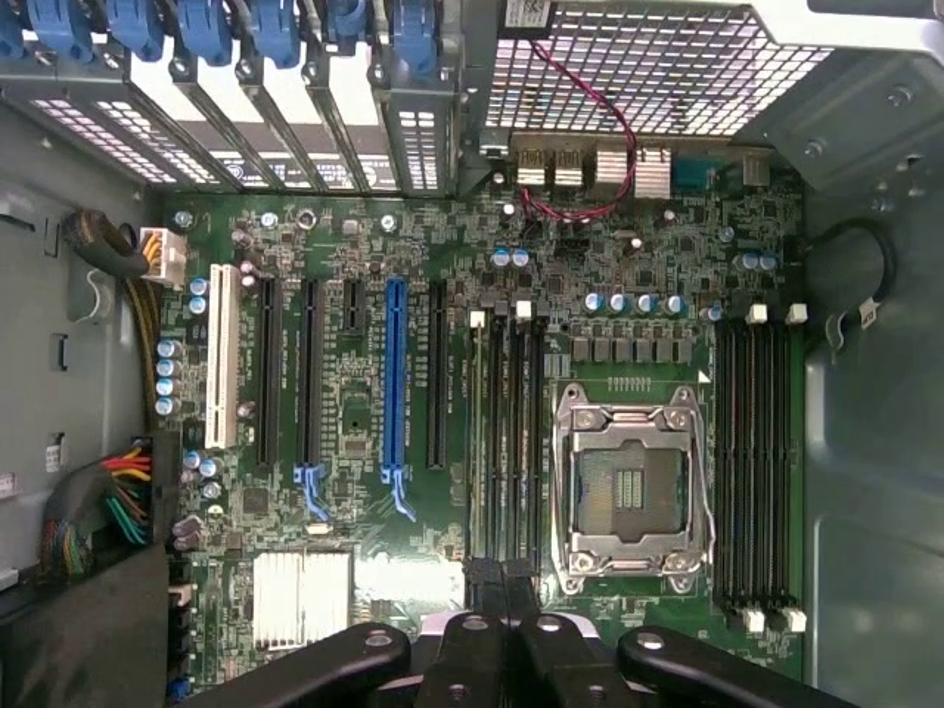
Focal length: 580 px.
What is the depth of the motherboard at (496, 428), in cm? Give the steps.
True size ≈ 30.8 cm
Edges: (183, 435), (801, 423)
Size in the image = √((801 - 183)² + (435 - 423)²) = 618 px
Distance = focal length × true size / size in the image = 580 × 30.8 / 618 = 28.9 cm
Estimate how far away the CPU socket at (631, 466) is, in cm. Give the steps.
True size ≈ 8.5 cm
Edges: (631, 404), (633, 576)
Size in the image = √((633 - 631)² + (576 - 404)²) = 172 px
Distance = focal length × true size / size in the image = 580 × 8.5 / 172 = 28.7 cm
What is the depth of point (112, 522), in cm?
25.6
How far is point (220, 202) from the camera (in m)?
0.287
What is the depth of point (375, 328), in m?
0.288
